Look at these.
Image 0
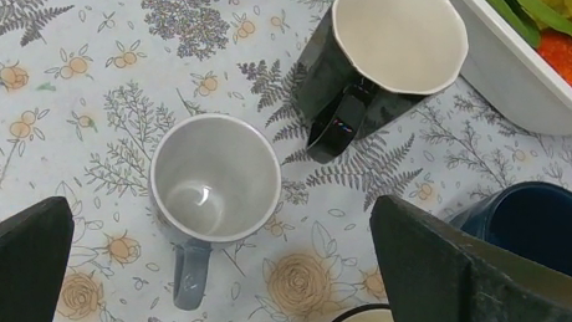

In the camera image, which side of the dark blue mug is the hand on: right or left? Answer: left
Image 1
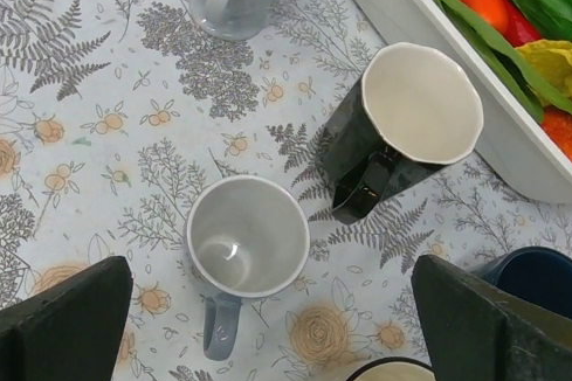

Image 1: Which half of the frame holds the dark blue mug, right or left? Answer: right
